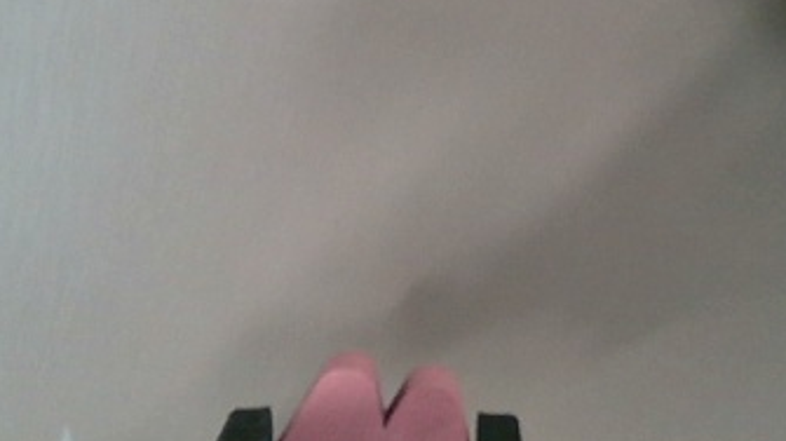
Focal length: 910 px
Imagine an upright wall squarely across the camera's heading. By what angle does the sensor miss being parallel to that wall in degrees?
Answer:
77°
